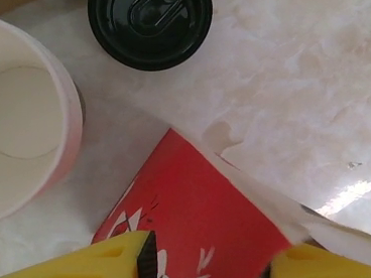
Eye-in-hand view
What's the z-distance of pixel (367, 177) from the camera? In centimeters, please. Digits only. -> 35.2
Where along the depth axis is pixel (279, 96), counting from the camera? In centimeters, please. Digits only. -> 33.6
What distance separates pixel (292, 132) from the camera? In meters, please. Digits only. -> 0.340
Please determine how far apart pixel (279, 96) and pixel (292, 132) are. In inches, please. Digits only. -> 1.3
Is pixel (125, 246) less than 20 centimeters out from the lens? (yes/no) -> yes
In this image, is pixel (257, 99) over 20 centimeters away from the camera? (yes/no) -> yes
